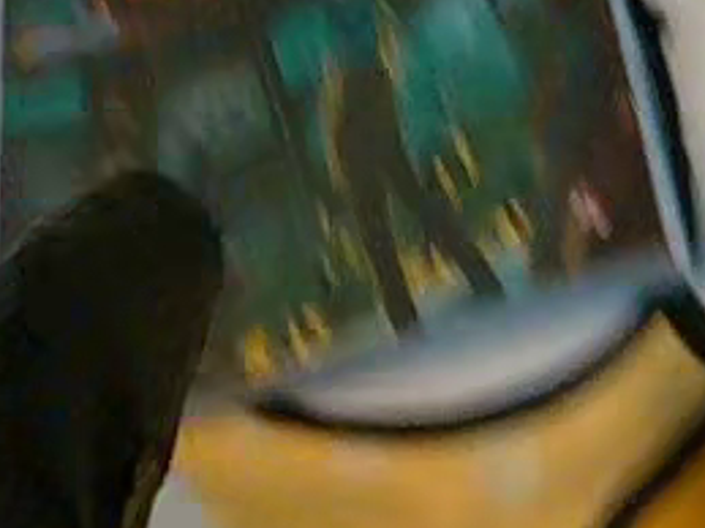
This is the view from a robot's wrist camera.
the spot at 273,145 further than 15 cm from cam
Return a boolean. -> true
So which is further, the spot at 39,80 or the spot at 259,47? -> the spot at 39,80
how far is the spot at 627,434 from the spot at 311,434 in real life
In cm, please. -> about 6.1 cm
